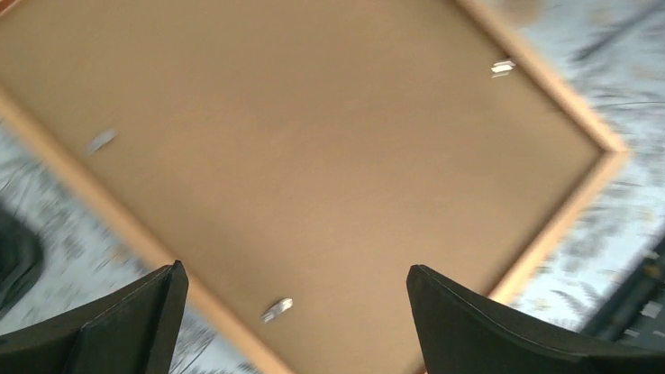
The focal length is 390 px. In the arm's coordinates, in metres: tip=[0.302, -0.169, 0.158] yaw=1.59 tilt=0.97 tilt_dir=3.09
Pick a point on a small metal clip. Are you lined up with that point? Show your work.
Small metal clip: pixel (280, 306)
Where the gripper would land if lowered vertically: (279, 264)
Gap right in the picture ≈ 0.001 m
Gap up in the picture ≈ -0.031 m
Picture right, in the arm's axes = (cos(yaw), sin(yaw)) = (cos(1.59), sin(1.59)) = (-0.019, 1.000)
Picture up, in the arm's axes = (-sin(yaw), cos(yaw)) = (-1.000, -0.019)
Move = gap right * picture right + gap up * picture up = 0.001 * (-0.019, 1.000) + (-0.031) * (-1.000, -0.019) = (0.031, 0.002) m
Target = tip + move = (0.302, -0.169) + (0.031, 0.002) = (0.333, -0.167) m
Distance to move = sqrt(0.031^2 + 0.002^2) = 0.031 m
Lined up (within 0.02 m)? 0.031 >= 0.02, so no
